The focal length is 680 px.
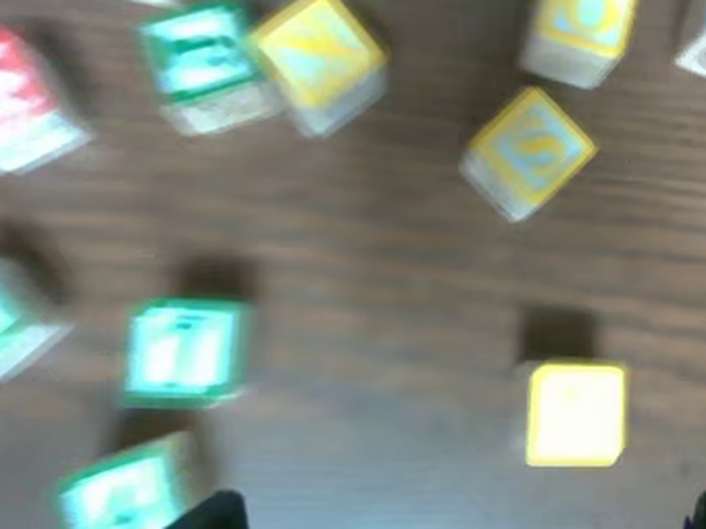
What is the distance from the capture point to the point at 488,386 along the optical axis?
23.8cm

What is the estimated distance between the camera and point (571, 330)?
0.784 ft

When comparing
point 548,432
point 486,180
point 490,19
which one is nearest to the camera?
point 548,432

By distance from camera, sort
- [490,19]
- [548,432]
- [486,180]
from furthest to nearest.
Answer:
[490,19], [486,180], [548,432]

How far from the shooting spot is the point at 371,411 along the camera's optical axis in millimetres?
239

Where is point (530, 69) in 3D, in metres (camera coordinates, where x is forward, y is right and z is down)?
(0.250, 0.067, -0.073)

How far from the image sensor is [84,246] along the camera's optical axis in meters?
0.249

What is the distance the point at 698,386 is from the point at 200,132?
0.203 meters

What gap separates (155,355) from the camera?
8.40 inches

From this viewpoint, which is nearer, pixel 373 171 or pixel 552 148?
pixel 552 148

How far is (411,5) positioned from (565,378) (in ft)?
0.485

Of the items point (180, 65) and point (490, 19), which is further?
point (490, 19)

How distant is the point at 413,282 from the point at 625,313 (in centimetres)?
8.0

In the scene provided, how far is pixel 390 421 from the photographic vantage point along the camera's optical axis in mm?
238

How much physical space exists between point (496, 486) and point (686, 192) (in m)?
0.131

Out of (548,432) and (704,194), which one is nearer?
(548,432)

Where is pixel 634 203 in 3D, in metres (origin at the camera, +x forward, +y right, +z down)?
(0.243, 0.106, -0.023)

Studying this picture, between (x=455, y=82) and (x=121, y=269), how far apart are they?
0.445 ft

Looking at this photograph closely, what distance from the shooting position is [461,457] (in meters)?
0.236

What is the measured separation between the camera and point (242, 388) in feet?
0.792

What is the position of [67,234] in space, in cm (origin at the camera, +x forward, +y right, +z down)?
(25.0, -9.6, -1.0)

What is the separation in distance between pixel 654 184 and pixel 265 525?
188 millimetres

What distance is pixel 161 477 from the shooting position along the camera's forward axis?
209mm
